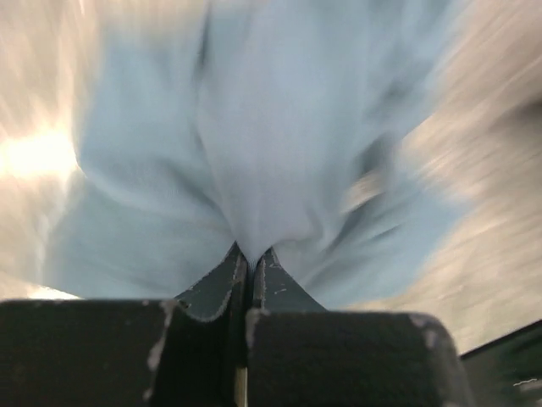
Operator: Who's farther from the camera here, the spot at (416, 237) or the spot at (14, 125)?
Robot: spot at (416, 237)
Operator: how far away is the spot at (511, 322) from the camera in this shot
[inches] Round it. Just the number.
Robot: 15
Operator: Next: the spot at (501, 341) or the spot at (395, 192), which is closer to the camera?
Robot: spot at (395, 192)
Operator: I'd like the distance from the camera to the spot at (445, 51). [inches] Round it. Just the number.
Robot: 12
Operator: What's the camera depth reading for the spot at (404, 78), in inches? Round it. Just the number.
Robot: 12
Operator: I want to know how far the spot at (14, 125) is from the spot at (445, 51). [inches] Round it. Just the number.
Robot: 14
